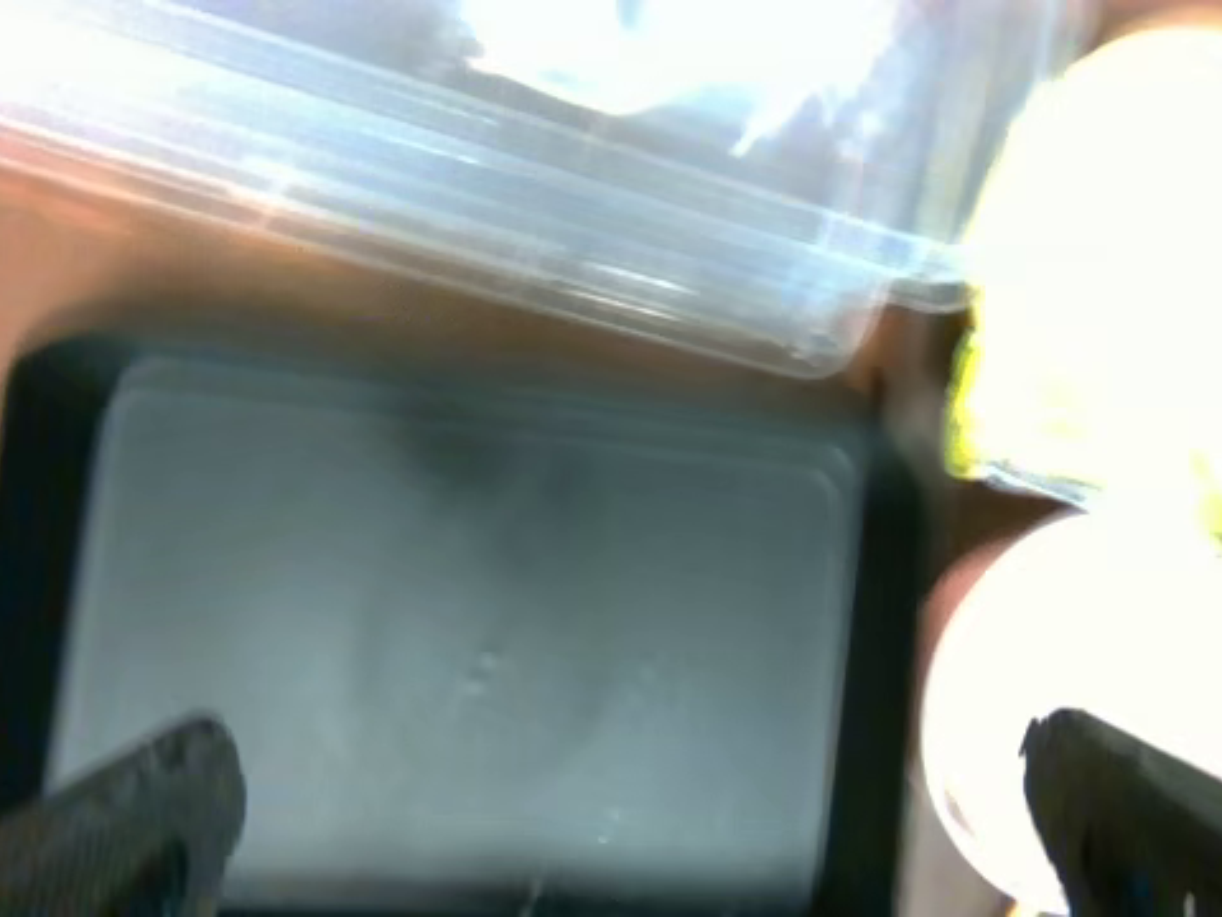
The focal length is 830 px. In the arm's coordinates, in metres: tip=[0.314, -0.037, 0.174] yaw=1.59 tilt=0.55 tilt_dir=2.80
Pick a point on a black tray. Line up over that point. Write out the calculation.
Black tray: at (525, 599)
Going straight down, the gripper lands at: (501, 592)
Gap right in the image ≈ 0.008 m
Gap up in the image ≈ -0.002 m
Image right, in the arm's axes = (cos(yaw), sin(yaw)) = (cos(1.59), sin(1.59)) = (-0.019, 1.000)
Image up, in the arm's axes = (-sin(yaw), cos(yaw)) = (-1.000, -0.019)
Move = gap right · image right + gap up · image up = 0.008 · (-0.019, 1.000) + (-0.002) · (-1.000, -0.019) = (0.002, 0.008) m
Goal = tip + move = (0.314, -0.037) + (0.002, 0.008) = (0.316, -0.029) m
Distance to move = √(0.002² + 0.008²) = 0.008 m
Lined up to begin with (within 0.02 m)? 0.008 < 0.02, so yes
